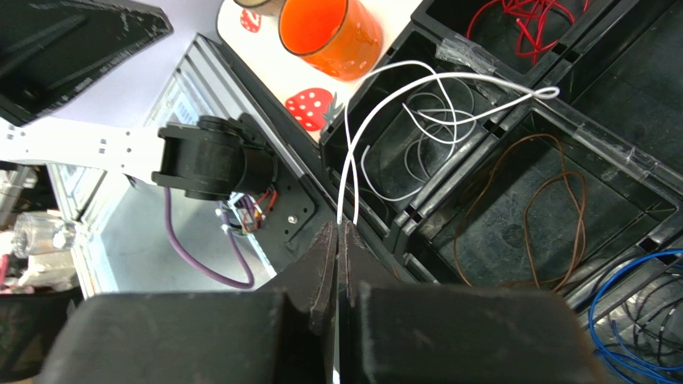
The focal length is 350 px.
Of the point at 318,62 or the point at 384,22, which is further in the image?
the point at 384,22

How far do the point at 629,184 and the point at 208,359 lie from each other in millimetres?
279

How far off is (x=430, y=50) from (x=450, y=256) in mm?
196

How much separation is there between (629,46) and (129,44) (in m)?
0.357

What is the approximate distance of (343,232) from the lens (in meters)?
0.129

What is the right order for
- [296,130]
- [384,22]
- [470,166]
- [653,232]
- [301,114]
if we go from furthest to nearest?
1. [296,130]
2. [301,114]
3. [384,22]
4. [470,166]
5. [653,232]

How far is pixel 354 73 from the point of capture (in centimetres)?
40.2

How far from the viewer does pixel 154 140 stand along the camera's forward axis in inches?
14.01

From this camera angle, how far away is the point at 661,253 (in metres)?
0.197

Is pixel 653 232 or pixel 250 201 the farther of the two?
pixel 250 201

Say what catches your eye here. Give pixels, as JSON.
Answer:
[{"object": "brown cable", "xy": [580, 200]}, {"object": "white cable", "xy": [342, 188]}]

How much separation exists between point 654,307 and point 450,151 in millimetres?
198

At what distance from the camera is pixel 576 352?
0.030 meters

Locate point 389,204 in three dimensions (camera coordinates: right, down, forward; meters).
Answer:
(0.058, 0.014, 0.377)

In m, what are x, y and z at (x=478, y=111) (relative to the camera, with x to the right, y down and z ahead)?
(0.139, -0.078, 0.336)

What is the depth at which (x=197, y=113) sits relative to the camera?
1.904 ft

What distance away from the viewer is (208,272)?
0.342 meters

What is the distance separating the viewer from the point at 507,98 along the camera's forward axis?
0.823 feet
